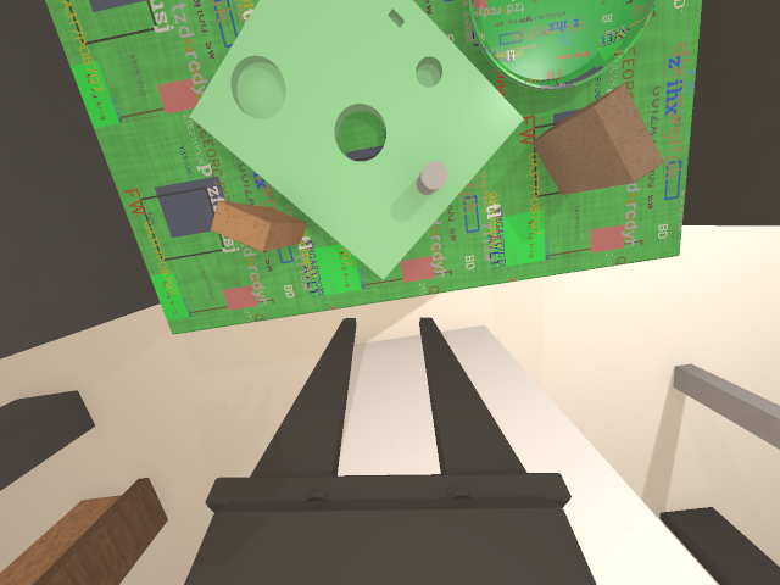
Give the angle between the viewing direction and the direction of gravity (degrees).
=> 14
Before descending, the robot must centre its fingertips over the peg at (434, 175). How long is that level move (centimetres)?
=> 8.6
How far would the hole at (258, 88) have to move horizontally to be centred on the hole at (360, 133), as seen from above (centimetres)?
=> 8.8
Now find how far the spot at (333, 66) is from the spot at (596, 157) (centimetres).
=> 20.8
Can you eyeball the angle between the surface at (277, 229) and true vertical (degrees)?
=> 0
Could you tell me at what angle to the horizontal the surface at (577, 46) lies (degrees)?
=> 0
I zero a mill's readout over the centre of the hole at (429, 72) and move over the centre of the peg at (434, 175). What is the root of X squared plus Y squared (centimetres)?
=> 8.3
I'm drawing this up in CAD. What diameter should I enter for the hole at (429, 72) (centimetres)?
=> 2.1
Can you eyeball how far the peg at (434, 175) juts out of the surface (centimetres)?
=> 4.3
